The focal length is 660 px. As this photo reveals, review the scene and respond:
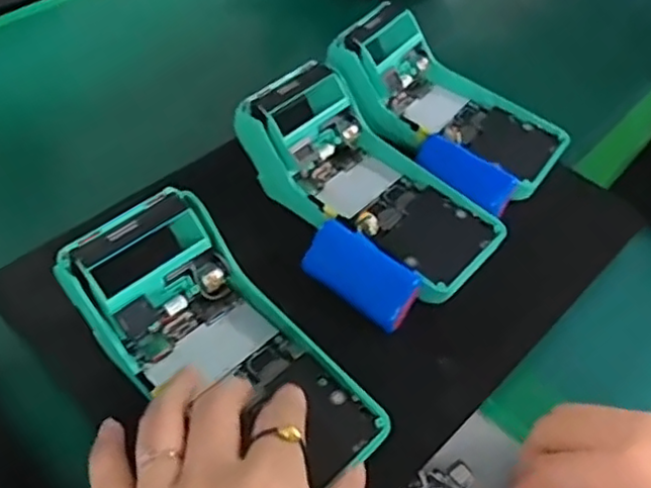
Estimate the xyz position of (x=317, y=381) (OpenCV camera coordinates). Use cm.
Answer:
(-0.4, 7.0, 33.8)

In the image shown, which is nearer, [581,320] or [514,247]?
[514,247]

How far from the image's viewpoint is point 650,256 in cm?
45.6

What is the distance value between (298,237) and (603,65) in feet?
1.282

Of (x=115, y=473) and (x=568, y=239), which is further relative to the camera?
(x=568, y=239)

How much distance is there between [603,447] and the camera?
0.292 metres

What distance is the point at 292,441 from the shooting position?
255 millimetres

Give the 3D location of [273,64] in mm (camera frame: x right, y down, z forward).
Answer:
(-59, -205, 749)

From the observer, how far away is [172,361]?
342mm

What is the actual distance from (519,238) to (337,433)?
0.202m

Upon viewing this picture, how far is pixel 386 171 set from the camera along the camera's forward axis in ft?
1.446

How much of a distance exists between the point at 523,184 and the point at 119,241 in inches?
10.12

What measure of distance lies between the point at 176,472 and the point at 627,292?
0.355 metres

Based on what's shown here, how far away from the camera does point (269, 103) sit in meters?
0.394

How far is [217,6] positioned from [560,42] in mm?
357

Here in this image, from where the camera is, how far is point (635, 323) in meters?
0.468

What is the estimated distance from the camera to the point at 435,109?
1.609ft

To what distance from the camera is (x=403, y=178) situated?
43.6 cm

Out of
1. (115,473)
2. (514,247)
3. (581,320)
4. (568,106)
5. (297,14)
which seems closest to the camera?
(115,473)

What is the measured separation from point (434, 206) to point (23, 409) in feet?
0.845

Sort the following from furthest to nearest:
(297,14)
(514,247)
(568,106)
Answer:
(297,14), (568,106), (514,247)

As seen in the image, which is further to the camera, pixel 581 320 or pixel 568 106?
pixel 568 106

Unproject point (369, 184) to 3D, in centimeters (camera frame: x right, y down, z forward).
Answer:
(2.9, -4.0, 43.4)
